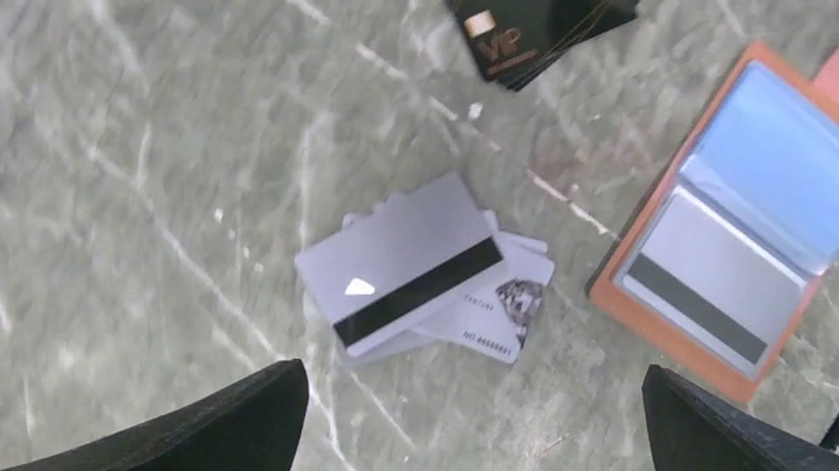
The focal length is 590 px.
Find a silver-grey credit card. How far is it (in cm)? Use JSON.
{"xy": [416, 256], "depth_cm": 27.8}
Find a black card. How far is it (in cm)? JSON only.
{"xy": [529, 15], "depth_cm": 28.0}
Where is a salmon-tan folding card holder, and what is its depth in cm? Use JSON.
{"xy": [779, 170], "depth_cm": 30.2}
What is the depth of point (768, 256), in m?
0.305
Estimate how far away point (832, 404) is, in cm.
32.5
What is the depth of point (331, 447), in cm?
28.2
